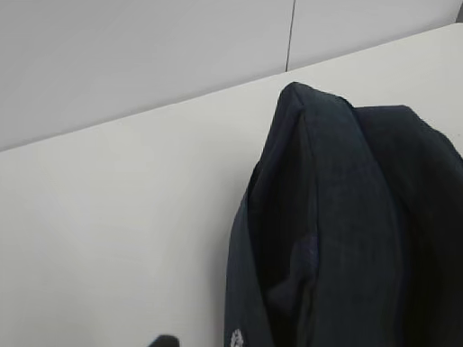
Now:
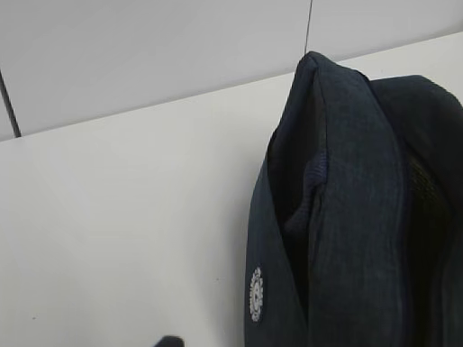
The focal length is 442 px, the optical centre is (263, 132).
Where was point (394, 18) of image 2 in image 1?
[382, 13]
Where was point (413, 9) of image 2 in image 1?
[402, 2]
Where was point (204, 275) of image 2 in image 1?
[183, 310]
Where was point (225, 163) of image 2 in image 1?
[205, 181]
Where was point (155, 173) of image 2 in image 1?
[130, 195]
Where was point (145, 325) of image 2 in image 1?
out of view
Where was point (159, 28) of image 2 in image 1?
[132, 34]
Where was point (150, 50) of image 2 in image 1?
[124, 58]
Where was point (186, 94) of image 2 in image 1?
[164, 100]
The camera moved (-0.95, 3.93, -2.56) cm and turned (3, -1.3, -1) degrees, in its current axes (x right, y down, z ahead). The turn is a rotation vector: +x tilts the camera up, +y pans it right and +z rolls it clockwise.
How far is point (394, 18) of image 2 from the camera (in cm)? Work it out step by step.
Match in image 1: (382, 13)
Lens distortion: small
With the camera's turn undone = (382, 13) rotated by (-3, 1.3, 1) degrees = (393, 39)
Parallax in y = 39 − 18 = 21 px
Pixels from centre = 39 − 132 = -93 px
Depth = (focal length × move down − pixels from centre × move ahead) ÷ parallax = (442 × 3.93 − (-93) × (-2.56)) ÷ 21 = (1737.06 − 238.08) ÷ 21 = 1498.98 ÷ 21 = 71.4 cm
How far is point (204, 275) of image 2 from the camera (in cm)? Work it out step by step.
Match in image 1: (183, 310)
Lens distortion: small
With the camera's turn undone = (183, 310) rotated by (-3, 1.3, 1) degrees = (188, 335)
Parallax in y = 335 − 275 = 60 px
Pixels from centre = 335 − 132 = 203 px
Depth = (focal length × move down − pixels from centre × move ahead) ÷ parallax = (442 × 3.93 − 203 × (-2.56)) ÷ 60 = (1737.06 − (-519.68)) ÷ 60 = 2256.74 ÷ 60 = 37.6 cm
